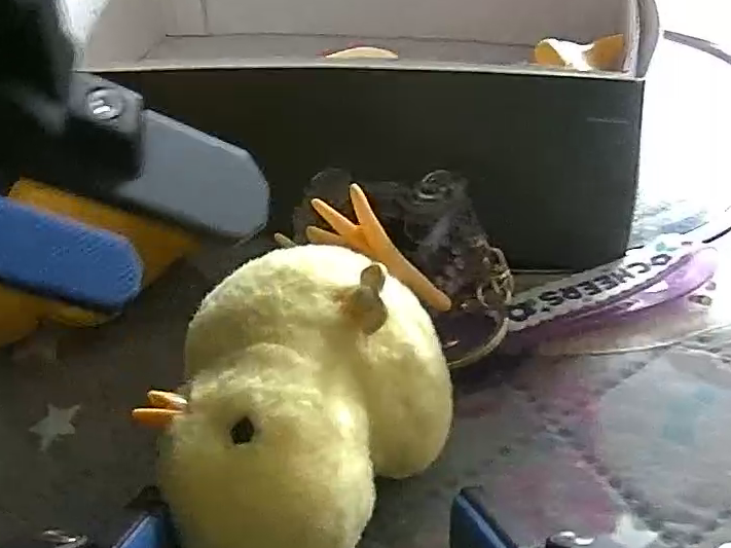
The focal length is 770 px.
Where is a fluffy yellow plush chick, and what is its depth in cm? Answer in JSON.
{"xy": [313, 364], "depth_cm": 13.5}
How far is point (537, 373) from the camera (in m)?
0.209
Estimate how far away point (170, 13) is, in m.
0.435
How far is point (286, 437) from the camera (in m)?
0.124
